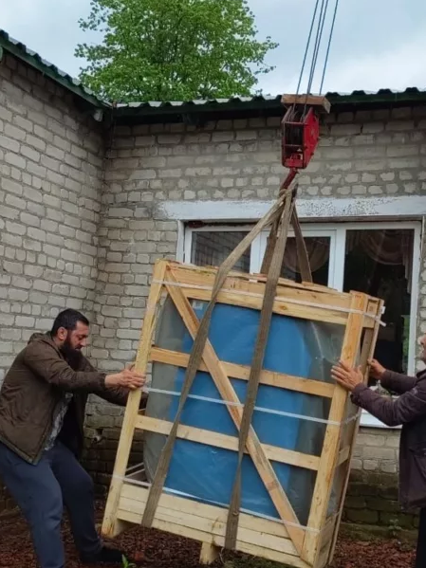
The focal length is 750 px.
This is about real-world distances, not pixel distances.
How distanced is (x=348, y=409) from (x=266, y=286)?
775 millimetres

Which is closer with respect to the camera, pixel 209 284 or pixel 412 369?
pixel 209 284

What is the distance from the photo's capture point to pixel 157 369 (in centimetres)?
399

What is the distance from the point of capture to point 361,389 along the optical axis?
3.52m

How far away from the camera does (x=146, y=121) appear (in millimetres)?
7090

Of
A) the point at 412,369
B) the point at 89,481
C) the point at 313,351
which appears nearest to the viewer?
the point at 313,351

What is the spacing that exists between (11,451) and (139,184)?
11.1 ft

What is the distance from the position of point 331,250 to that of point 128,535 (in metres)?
2.86

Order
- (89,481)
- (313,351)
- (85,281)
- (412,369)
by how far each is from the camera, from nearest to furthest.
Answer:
(313,351)
(89,481)
(412,369)
(85,281)

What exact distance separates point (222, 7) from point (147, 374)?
81.3 feet

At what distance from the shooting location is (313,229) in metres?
6.45

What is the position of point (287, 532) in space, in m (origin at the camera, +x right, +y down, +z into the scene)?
(0.36, 1.21, 3.56)

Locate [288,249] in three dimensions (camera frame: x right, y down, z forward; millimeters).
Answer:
(679, -304, 6645)

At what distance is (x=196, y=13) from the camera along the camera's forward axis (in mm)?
24994

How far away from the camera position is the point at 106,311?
7121mm

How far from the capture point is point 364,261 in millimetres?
6308

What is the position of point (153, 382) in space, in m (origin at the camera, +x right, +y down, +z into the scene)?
(-0.32, 0.53, 4.00)

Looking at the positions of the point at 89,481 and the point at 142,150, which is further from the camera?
the point at 142,150

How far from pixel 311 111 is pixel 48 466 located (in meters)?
2.53

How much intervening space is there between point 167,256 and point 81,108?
153 centimetres

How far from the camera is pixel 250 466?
3.69m

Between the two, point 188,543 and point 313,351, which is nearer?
point 313,351

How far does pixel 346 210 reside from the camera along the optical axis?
624 centimetres
